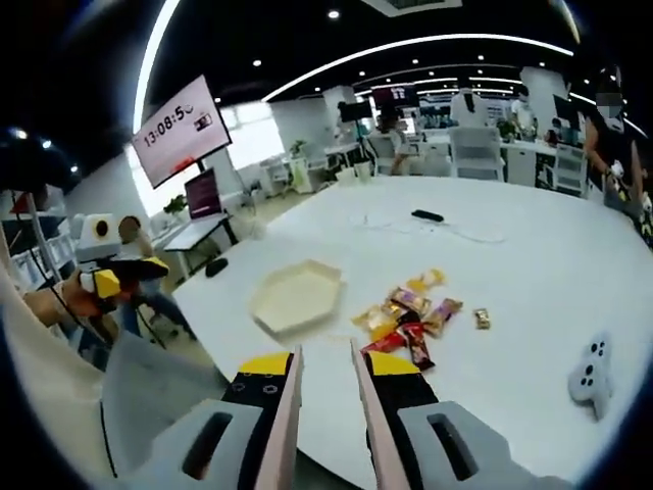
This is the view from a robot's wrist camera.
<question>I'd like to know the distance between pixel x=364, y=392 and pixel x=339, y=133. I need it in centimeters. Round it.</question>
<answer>I get 478 cm.</answer>
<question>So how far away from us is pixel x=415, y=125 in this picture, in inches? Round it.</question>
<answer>About 96 in.</answer>
